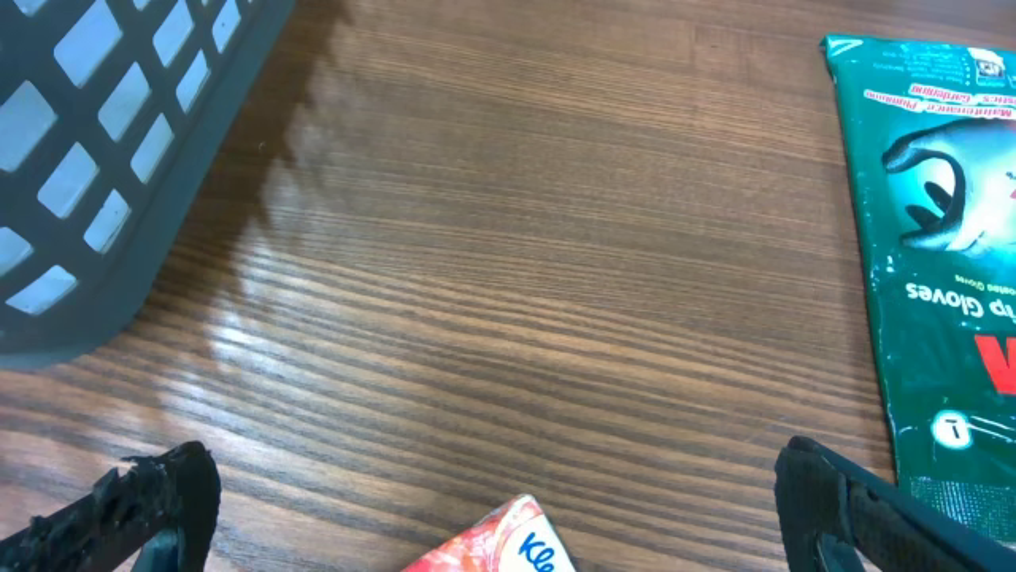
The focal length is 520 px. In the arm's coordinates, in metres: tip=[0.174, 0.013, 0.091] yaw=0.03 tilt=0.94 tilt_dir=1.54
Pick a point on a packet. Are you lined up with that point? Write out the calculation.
Packet: pixel (926, 94)
Going straight down, the gripper lands at: (483, 509)
Offset right in the image ≈ 0.251 m
Offset up in the image ≈ 0.225 m
Image right, in the arm's axes = (cos(yaw), sin(yaw)) = (cos(0.03), sin(0.03)) = (1.000, 0.030)
Image up, in the arm's axes = (-sin(yaw), cos(yaw)) = (-0.030, 1.000)
Move = offset right * image right + offset up * image up = 0.251 * (1.000, 0.030) + 0.225 * (-0.030, 1.000) = (0.244, 0.233) m
New position = tip + move = (0.174, 0.013) + (0.244, 0.233) = (0.418, 0.246) m
Length of the move = sqrt(0.244^2 + 0.233^2) = 0.337 m
Lined up (within 0.02 m)? 0.337 >= 0.02, so no
